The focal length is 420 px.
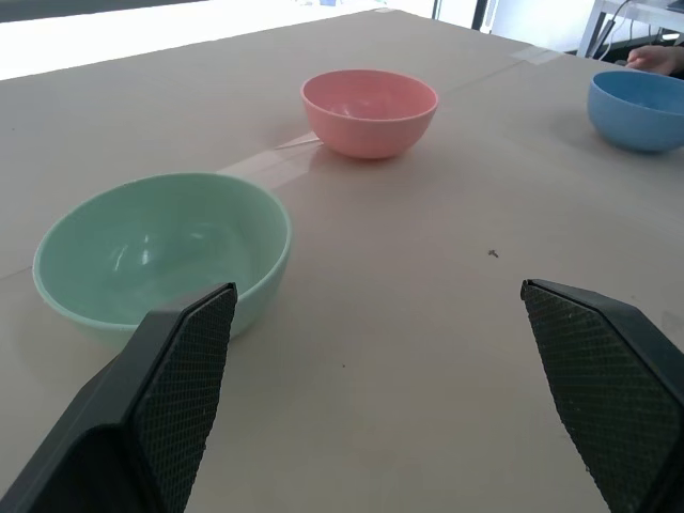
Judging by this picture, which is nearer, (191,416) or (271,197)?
(191,416)

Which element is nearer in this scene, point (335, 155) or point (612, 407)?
point (612, 407)

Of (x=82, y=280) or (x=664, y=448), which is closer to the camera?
(x=664, y=448)

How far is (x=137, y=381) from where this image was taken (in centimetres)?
6.1

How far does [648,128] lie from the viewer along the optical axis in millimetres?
417

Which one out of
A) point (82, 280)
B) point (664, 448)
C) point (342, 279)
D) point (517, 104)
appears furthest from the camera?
point (517, 104)

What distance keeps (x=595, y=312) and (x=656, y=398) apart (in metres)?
0.02

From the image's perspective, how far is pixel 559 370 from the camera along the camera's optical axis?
0.288ft

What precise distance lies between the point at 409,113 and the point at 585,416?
1.315 feet

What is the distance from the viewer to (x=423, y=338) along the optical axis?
252mm

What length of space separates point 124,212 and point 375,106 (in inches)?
11.70

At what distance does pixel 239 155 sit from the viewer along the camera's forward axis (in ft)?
1.35

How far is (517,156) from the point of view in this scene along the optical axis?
16.93 inches

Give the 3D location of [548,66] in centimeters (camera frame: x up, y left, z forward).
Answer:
(31.2, -33.6, 67.9)

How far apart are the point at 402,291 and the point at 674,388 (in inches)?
8.73

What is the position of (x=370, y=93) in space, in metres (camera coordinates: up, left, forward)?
(0.182, -0.031, 0.465)

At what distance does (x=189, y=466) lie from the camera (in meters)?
0.07

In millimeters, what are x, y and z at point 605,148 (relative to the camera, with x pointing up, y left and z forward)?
(120, -286, 453)

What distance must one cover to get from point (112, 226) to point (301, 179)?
0.552 feet

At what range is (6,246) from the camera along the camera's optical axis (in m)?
0.30

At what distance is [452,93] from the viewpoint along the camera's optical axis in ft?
1.84

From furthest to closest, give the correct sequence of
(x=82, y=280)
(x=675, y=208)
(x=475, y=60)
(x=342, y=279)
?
(x=475, y=60), (x=675, y=208), (x=342, y=279), (x=82, y=280)
